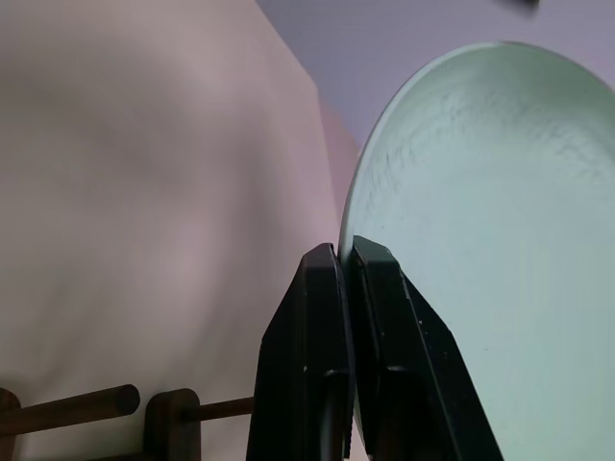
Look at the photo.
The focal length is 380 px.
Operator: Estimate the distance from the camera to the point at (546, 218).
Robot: Estimated at 15.6 cm.
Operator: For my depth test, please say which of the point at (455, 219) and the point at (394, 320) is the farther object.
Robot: the point at (455, 219)
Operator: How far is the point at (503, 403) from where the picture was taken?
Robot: About 12.8 cm from the camera.
